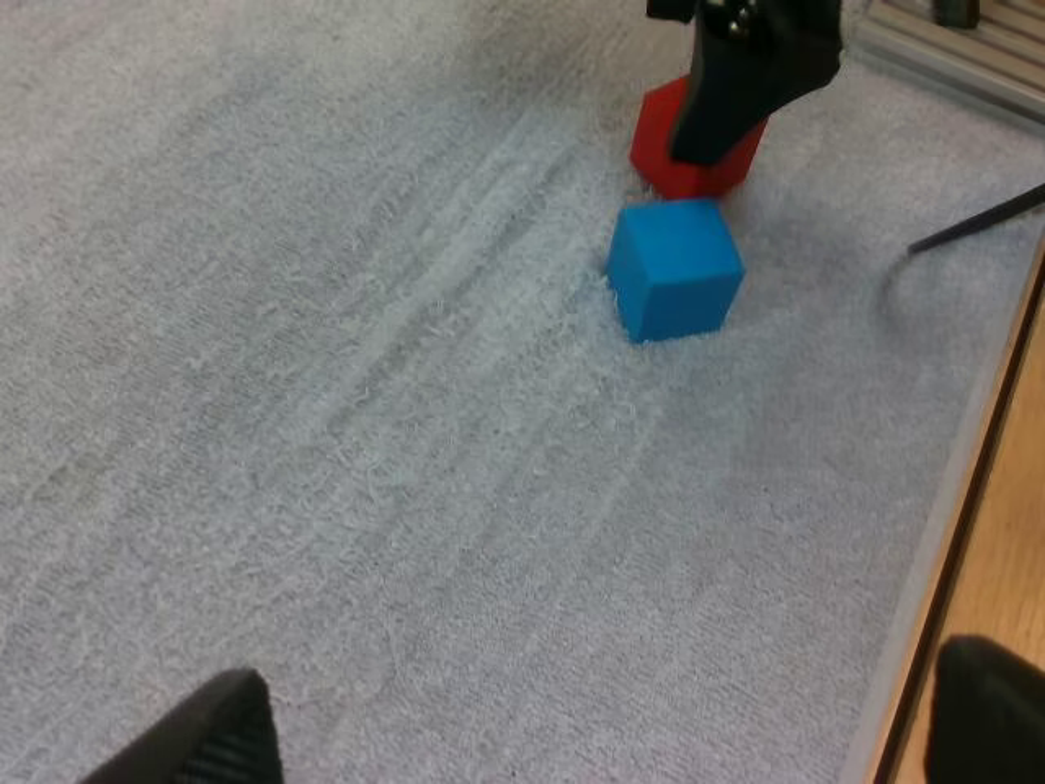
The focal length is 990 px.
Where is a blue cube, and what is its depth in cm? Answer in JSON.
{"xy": [675, 268], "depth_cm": 37.4}
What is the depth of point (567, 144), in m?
0.455
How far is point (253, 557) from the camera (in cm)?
33.9
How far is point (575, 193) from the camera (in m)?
0.440
